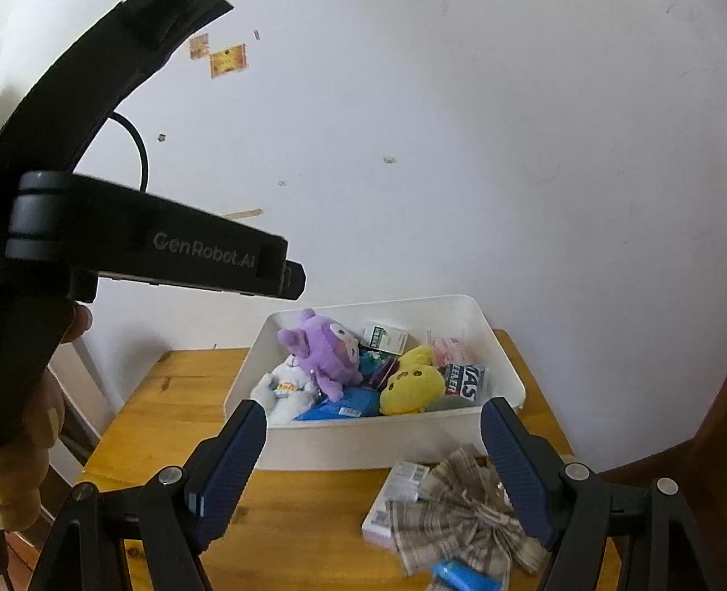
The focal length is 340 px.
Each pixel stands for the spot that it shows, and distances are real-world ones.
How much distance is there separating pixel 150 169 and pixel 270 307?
339 millimetres

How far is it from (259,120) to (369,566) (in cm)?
58.3

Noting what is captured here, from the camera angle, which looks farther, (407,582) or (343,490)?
(343,490)

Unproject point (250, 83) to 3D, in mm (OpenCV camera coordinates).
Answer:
(-174, -323, 426)

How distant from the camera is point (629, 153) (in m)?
0.413

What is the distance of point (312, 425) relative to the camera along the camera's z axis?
32.1cm

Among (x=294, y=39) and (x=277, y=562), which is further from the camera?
(x=294, y=39)

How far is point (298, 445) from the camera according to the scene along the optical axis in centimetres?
33.7

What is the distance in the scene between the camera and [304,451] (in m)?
0.342

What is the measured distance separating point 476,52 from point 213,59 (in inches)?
15.86

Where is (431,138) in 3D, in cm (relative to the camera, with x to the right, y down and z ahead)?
(9.7, -22.7, 44.9)

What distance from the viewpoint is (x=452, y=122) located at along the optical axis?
0.435m

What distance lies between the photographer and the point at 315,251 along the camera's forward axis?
0.535 metres

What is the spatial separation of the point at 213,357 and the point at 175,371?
85 millimetres

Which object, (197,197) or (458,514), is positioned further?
(197,197)

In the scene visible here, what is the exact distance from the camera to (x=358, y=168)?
475 mm

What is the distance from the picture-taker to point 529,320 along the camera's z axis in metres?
0.559

